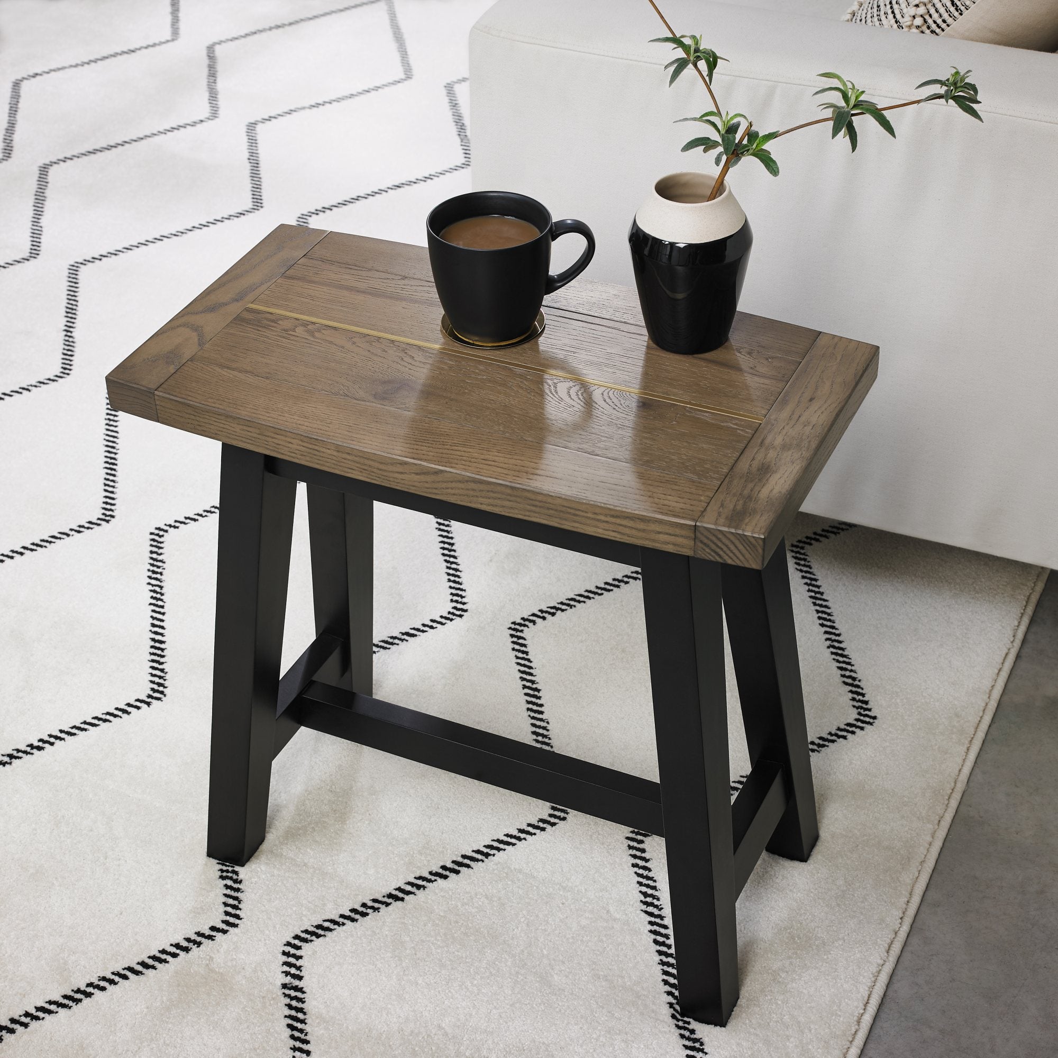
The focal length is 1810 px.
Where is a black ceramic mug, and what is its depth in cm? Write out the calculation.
Position in the image: (502, 272)
Endpoints: (456, 333), (538, 202)
Size in pixels = sqrt((538 - 456)^2 + (333 - 202)^2) = 155 px
Physical size: about 11.7 cm
Depth = focal length * physical size / size in pixels = 1810 * 11.7 / 155 = 136.6 cm
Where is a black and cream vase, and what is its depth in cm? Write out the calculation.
Position in the image: (690, 261)
Endpoints: (690, 172), (690, 352)
Size in pixels = 352 - 172 = 180 px
Physical size: about 13.3 cm
Depth = focal length * physical size / size in pixels = 1810 * 13.3 / 180 = 133.7 cm
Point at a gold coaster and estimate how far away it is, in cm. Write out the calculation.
Position in the image: (494, 345)
Endpoints: (446, 335), (543, 332)
Size in pixels = sqrt((543 - 446)^2 + (335 - 332)^2) = 97 px
Physical size: about 7.6 cm
Depth = focal length * physical size / size in pixels = 1810 * 7.6 / 97 = 141.8 cm
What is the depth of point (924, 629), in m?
1.86
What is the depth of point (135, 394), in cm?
135.2
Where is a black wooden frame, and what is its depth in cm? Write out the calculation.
Position in the image: (511, 762)
Endpoints: (219, 596), (811, 800)
Size in pixels = sqrt((811 - 219)^2 + (800 - 596)^2) = 626 px
Physical size: about 51.0 cm
Depth = focal length * physical size / size in pixels = 1810 * 51.0 / 626 = 147.5 cm
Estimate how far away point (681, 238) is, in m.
1.32
